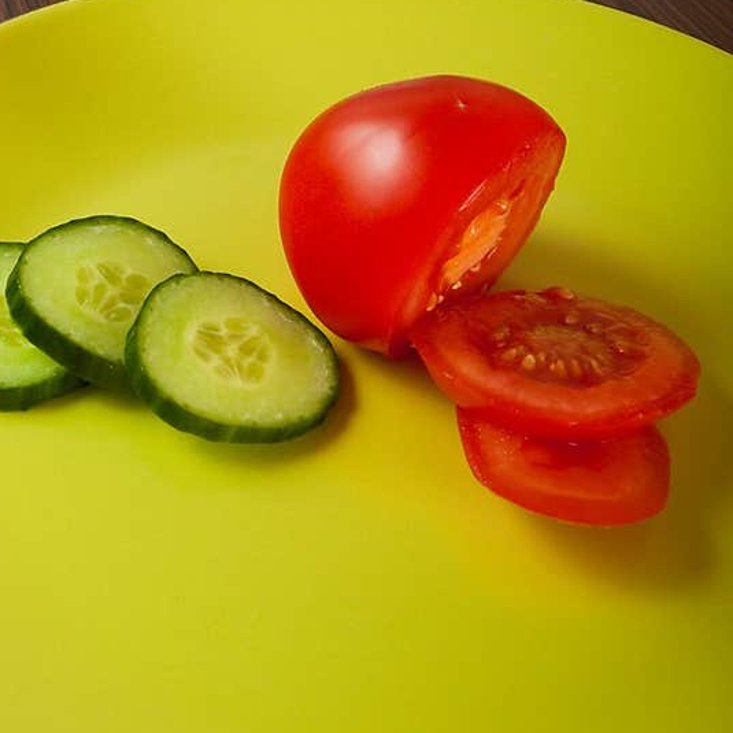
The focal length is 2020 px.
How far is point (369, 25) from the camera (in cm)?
51.5
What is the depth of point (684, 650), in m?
0.379
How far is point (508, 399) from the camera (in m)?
0.398
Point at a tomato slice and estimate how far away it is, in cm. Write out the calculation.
Pixel: (558, 363)
Edge pixels: (414, 340), (695, 382)
Size in pixels = √((695 − 414)² + (382 − 340)²) = 284 px
Real size ≈ 5.7 cm
Distance = focal length × real size ÷ size in pixels = 2020 × 5.7 ÷ 284 = 40.5 cm
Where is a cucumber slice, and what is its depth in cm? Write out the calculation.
Pixel: (230, 361)
Edge pixels: (132, 326), (336, 398)
Size in pixels = √((336 − 132)² + (398 − 326)²) = 216 px
Real size ≈ 4.4 cm
Distance = focal length × real size ÷ size in pixels = 2020 × 4.4 ÷ 216 = 41.1 cm
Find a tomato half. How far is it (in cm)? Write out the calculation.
Pixel: (414, 202)
Edge pixels: (299, 288), (532, 102)
Size in pixels = √((532 − 299)² + (288 − 102)²) = 298 px
Real size ≈ 6.3 cm
Distance = focal length × real size ÷ size in pixels = 2020 × 6.3 ÷ 298 = 42.7 cm
